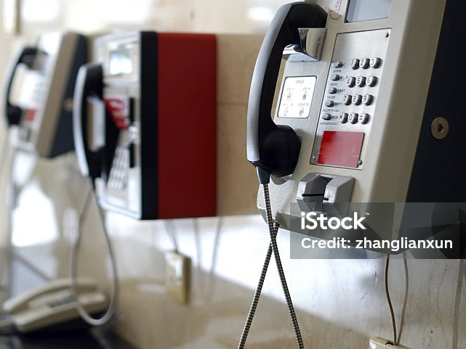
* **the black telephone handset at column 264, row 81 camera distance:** 1.37 metres
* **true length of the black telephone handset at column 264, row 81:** 0.22 metres
